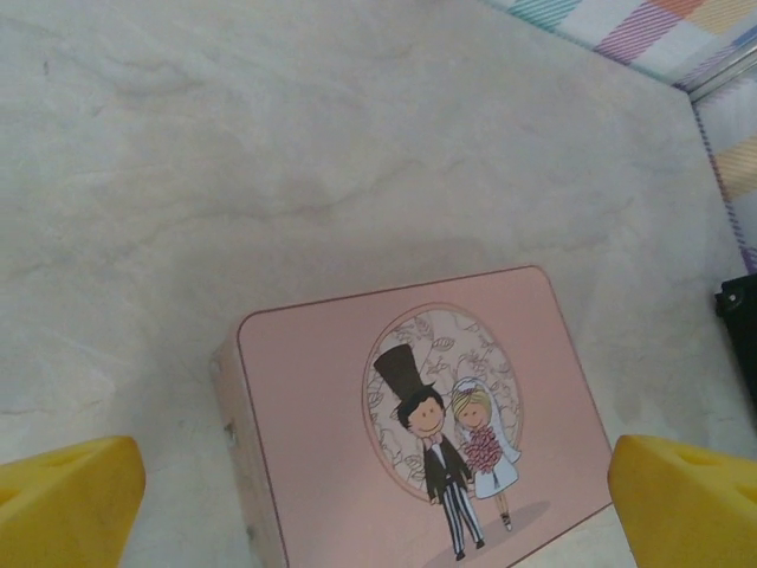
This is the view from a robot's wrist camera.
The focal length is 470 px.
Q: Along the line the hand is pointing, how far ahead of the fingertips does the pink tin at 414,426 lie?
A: 135 millimetres.
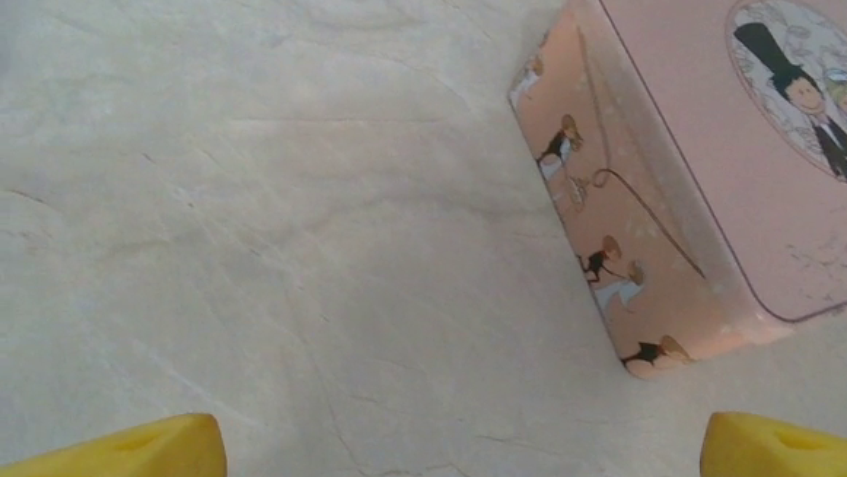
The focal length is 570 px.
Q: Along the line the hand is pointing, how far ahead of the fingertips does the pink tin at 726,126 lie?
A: 162 millimetres.
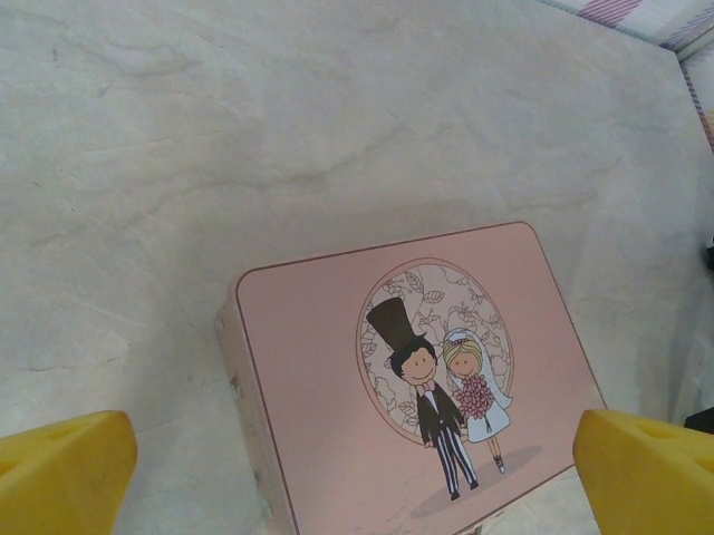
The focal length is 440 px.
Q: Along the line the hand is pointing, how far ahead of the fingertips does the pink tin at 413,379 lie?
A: 140 millimetres.
